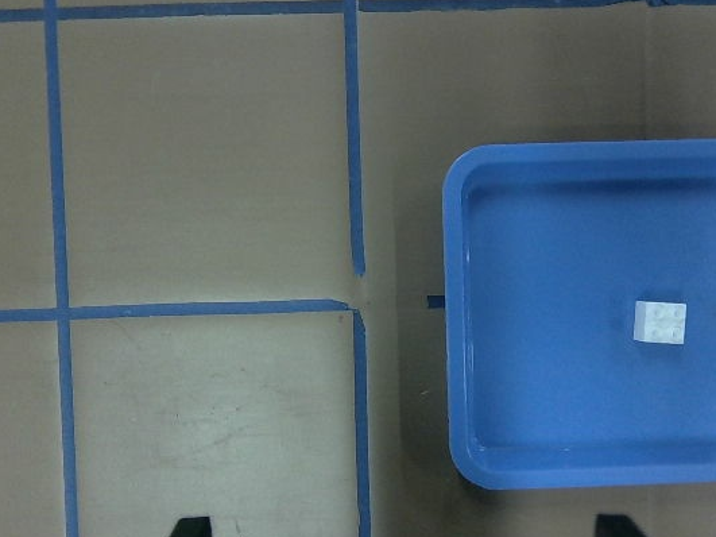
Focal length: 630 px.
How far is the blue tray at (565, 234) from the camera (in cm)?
48.5
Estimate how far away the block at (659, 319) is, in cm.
50.1
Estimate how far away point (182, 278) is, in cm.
51.0
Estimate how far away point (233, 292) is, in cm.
51.0
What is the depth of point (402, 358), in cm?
51.3
